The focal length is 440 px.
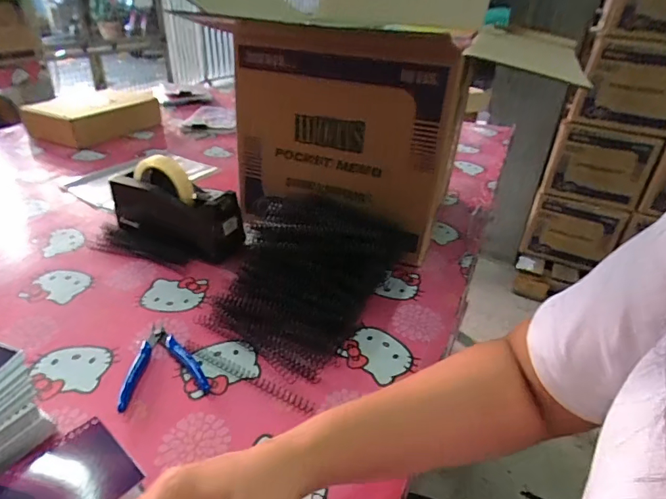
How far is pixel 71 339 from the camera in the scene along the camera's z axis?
19.38 inches

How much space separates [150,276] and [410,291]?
359mm

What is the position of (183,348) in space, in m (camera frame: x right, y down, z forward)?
(-0.166, 0.109, 0.481)

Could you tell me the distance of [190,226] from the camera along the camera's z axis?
645 mm

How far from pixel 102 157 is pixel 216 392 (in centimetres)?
77.4

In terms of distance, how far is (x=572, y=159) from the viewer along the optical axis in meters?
1.833

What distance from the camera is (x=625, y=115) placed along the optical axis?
1.731 metres

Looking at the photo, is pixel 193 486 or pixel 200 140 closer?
pixel 193 486

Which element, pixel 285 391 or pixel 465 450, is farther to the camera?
pixel 285 391

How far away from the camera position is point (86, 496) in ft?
1.034

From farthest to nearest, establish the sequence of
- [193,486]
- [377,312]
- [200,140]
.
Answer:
[200,140]
[377,312]
[193,486]

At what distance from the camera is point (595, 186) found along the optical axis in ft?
6.018

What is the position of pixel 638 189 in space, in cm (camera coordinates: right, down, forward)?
(118.5, -23.5, 180.6)

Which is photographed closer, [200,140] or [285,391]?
[285,391]

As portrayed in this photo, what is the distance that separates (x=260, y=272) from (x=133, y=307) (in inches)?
6.69

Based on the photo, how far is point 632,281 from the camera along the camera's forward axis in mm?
268

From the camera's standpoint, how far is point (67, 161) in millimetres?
969

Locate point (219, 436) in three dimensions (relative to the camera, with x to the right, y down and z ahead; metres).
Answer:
(-0.105, 0.173, 0.406)

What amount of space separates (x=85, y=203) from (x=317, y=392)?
57.3 centimetres

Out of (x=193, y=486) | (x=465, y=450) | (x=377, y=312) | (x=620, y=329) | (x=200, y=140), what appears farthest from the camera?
(x=200, y=140)

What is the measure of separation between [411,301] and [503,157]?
683 mm

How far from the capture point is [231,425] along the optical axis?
0.417 meters

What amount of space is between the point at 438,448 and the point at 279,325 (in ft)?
0.800
